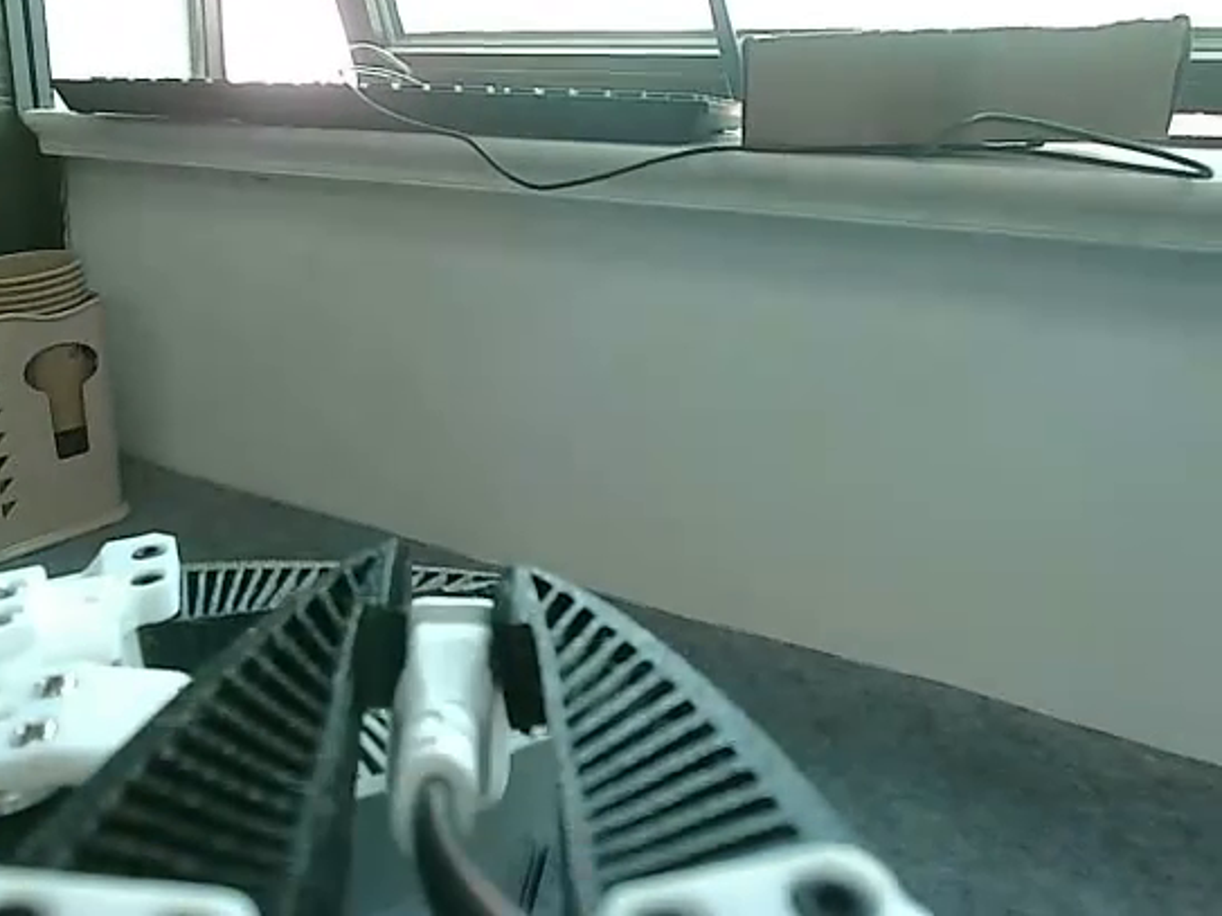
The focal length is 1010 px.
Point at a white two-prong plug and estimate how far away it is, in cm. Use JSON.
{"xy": [444, 685], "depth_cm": 11.0}
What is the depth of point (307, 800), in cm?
8.5
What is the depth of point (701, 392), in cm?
57.7
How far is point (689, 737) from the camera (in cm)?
8.9
